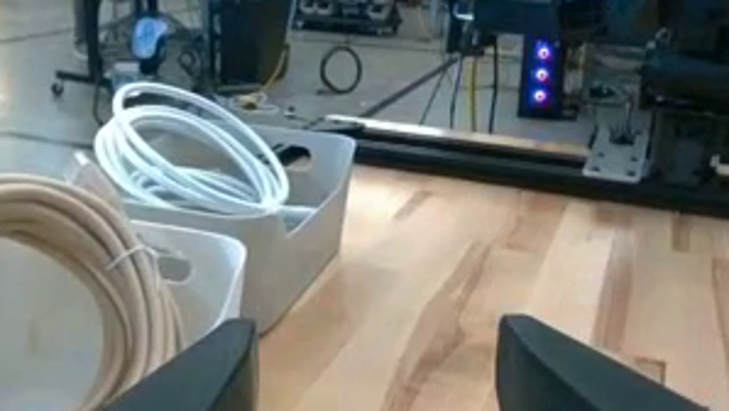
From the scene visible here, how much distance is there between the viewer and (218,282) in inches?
16.49

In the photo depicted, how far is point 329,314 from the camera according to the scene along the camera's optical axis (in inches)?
21.92

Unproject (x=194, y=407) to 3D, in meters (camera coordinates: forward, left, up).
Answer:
(0.076, 0.017, -0.020)

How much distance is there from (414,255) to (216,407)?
0.568 m

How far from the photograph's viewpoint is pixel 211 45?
152.97 inches

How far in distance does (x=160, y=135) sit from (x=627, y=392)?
20.60 inches

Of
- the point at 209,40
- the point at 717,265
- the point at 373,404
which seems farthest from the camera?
the point at 209,40

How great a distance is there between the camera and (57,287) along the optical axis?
0.408m

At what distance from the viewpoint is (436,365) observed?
0.501 metres

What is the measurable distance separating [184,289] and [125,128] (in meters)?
0.138

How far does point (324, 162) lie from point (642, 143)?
0.420 m

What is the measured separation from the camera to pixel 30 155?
9.512 feet

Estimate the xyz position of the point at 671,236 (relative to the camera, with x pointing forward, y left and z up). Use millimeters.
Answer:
(712, -266, -27)

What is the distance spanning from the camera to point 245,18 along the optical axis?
3967 mm

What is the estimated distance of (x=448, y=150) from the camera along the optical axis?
0.864 metres

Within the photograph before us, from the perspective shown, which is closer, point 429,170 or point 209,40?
point 429,170

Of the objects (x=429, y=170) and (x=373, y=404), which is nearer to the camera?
(x=373, y=404)

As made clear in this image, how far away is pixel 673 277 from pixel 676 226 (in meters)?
0.108

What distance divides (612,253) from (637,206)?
0.115 m

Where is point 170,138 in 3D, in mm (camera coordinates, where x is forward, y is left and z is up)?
(577, 144, 50)

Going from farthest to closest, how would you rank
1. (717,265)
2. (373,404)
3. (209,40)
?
1. (209,40)
2. (717,265)
3. (373,404)

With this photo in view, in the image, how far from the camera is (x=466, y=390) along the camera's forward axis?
1.575 feet
